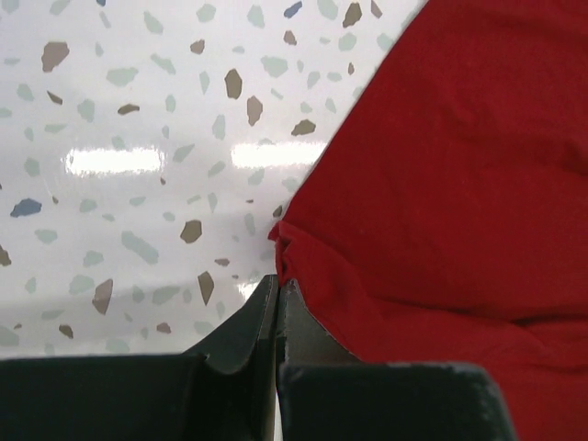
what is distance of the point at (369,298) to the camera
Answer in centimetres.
30.0 cm.
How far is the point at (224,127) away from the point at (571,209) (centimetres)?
Around 33.4 cm, point to point.
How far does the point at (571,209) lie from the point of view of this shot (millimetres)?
Roughly 344 mm from the viewpoint.
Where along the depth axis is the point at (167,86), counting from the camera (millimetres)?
Approximately 249 mm.
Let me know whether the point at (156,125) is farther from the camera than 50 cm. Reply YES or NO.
NO
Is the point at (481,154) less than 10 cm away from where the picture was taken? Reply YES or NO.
NO
